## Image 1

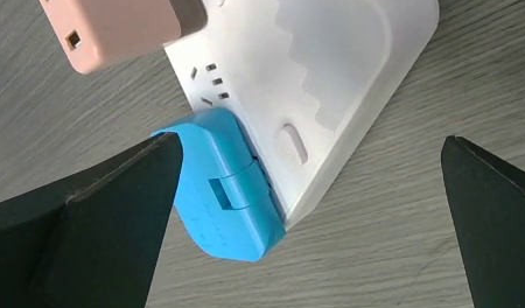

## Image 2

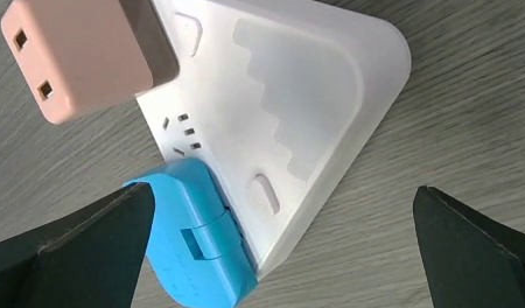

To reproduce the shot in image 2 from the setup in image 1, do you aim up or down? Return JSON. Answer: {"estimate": "up"}
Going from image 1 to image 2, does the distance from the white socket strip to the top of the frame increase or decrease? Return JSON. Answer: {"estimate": "increase"}
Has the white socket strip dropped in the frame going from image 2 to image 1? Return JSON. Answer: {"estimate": "no"}
